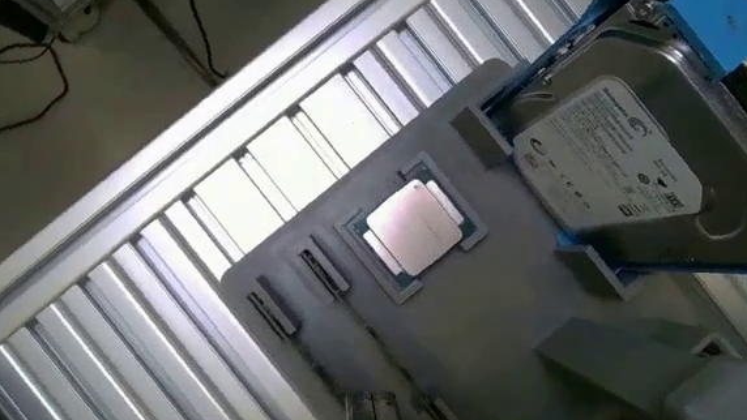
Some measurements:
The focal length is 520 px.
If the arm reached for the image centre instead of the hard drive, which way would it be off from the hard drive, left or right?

left

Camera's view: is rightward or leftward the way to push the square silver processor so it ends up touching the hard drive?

rightward

